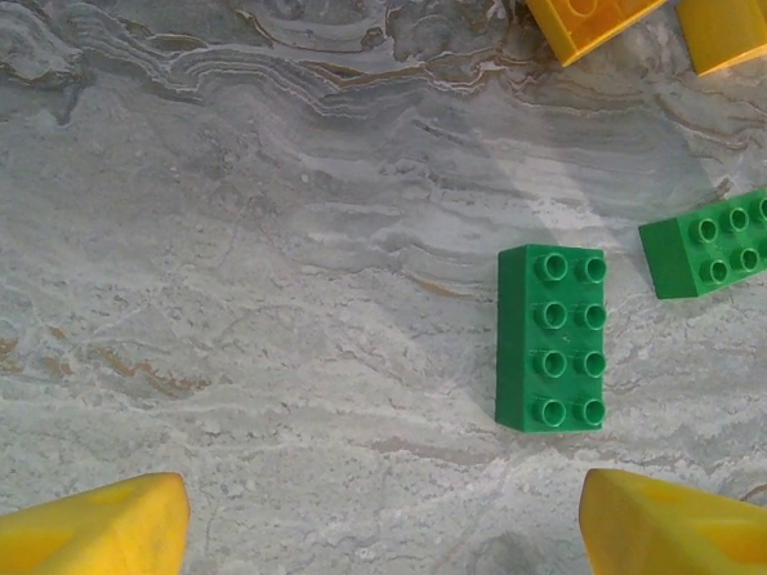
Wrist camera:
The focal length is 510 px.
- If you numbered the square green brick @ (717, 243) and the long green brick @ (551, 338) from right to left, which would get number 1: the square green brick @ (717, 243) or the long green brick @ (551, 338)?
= the square green brick
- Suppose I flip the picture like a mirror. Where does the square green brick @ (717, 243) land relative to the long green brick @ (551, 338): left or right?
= left
